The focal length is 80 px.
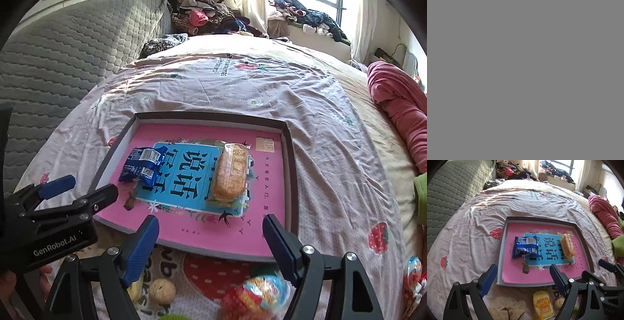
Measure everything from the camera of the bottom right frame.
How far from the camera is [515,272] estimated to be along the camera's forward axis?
18.8cm

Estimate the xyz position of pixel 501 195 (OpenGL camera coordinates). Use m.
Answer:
(-0.156, 0.338, -0.428)

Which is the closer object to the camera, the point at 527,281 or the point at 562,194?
the point at 527,281

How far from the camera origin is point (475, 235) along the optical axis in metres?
0.243

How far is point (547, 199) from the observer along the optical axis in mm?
447

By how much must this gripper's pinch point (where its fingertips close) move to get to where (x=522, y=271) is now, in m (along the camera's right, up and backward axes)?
(-0.006, -0.038, -0.059)

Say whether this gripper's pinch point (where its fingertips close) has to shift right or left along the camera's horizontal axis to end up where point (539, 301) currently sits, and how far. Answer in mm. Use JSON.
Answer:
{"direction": "right", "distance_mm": 34}

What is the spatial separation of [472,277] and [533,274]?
17.0 cm

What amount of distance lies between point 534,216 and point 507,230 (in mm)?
127

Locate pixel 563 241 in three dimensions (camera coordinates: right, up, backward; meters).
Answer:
(0.132, 0.011, -0.233)

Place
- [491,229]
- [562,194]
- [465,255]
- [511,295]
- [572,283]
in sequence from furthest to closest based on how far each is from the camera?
1. [562,194]
2. [491,229]
3. [465,255]
4. [511,295]
5. [572,283]

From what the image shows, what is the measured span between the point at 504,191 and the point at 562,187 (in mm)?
2439

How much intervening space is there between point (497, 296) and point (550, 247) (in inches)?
8.33

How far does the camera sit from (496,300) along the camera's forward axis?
125 mm

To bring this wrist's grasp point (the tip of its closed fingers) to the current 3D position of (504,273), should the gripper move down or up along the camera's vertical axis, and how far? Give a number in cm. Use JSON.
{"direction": "down", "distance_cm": 4.1}

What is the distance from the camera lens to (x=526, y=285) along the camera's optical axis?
159 millimetres

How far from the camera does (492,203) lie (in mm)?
369

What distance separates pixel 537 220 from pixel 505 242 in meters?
0.148

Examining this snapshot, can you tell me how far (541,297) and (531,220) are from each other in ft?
0.837

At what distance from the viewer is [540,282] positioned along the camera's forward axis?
17.8 centimetres

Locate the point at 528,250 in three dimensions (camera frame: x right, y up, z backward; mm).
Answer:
(12, -15, -200)

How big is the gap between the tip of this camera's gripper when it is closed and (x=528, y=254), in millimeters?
82

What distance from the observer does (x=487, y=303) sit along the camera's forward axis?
0.129m

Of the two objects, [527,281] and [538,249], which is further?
[538,249]

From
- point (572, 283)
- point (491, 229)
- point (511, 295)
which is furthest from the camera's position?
point (491, 229)

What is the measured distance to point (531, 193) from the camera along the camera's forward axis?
1.606 feet
